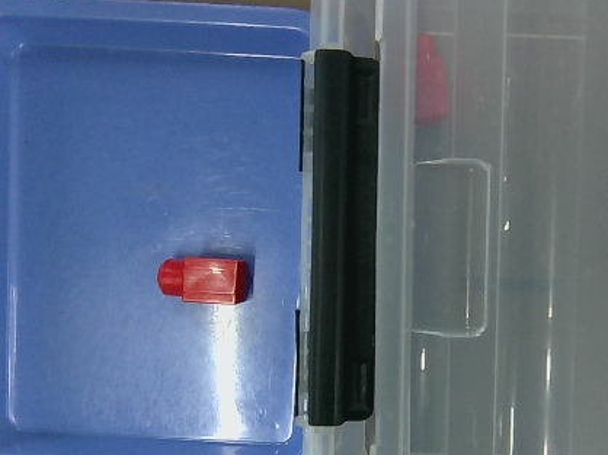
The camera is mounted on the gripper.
- camera depth of the red block: 466 millimetres
- est. length of the red block: 63 millimetres
- the red block - width: 32 millimetres
